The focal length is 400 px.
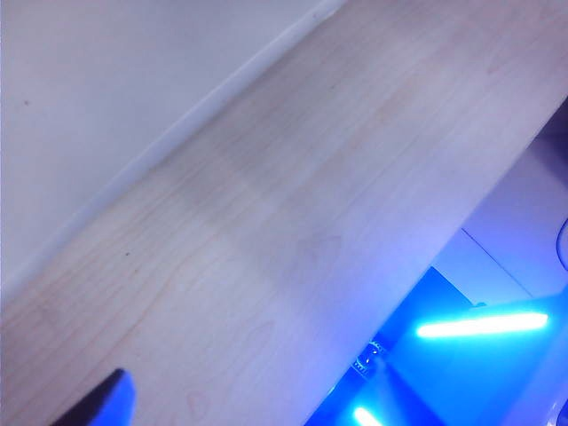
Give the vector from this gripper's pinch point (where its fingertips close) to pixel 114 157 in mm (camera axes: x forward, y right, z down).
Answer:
(88, -70, -63)

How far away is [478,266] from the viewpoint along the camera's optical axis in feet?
3.457

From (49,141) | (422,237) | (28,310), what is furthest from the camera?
(422,237)

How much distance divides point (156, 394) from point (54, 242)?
3.98 inches

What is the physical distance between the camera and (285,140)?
26.1 centimetres

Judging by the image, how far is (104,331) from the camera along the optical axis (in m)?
0.220

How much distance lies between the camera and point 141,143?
18.6cm

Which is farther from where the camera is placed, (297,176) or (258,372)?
(297,176)

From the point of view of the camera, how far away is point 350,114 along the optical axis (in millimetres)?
274

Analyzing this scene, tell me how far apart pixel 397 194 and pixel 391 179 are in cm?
1.1

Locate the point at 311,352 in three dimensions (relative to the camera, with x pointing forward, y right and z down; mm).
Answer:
(238, 12, 82)

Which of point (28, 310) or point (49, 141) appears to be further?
point (28, 310)

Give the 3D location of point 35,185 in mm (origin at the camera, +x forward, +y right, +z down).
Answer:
(174, -110, -12)

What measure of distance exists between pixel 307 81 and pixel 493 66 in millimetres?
146

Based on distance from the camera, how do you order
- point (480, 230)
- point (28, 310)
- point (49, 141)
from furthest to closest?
1. point (480, 230)
2. point (28, 310)
3. point (49, 141)

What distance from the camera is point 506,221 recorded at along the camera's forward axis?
3.603 feet

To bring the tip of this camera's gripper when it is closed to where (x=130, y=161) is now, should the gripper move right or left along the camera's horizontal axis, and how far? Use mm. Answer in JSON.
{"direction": "left", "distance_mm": 64}

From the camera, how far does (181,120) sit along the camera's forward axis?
192 millimetres

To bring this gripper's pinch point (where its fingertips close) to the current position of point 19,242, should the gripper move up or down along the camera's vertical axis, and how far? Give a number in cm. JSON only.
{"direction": "up", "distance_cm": 2.6}

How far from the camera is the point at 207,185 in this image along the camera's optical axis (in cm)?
24.6

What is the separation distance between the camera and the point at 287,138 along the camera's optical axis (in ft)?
0.859

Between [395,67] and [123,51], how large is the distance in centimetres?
18.2

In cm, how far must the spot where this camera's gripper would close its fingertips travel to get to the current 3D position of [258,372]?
14.5

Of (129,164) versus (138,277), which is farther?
(138,277)

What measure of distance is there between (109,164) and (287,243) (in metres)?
0.111

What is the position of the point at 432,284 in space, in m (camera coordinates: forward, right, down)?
(0.898, 0.314, 0.157)

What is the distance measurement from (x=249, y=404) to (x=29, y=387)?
114mm
